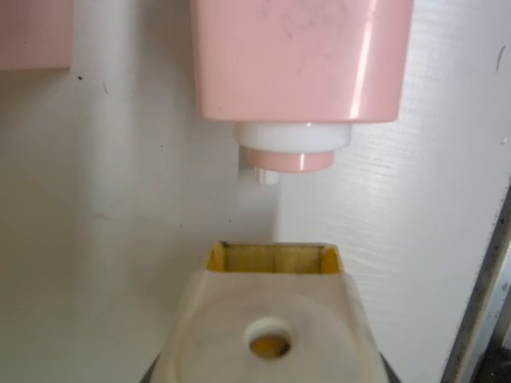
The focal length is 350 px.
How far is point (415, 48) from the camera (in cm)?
15.4
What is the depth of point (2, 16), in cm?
10.3
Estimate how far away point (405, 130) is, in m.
0.163
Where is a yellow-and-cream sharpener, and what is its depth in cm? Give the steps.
Pixel: (270, 373)
Opposite edges: (157, 363), (382, 363)
Size in pixels = 382 - 157 = 225 px
Physical size ≈ 4.5 cm
Distance from the camera = focal length · physical size / size in pixels = 350 · 4.5 / 225 = 7.0 cm
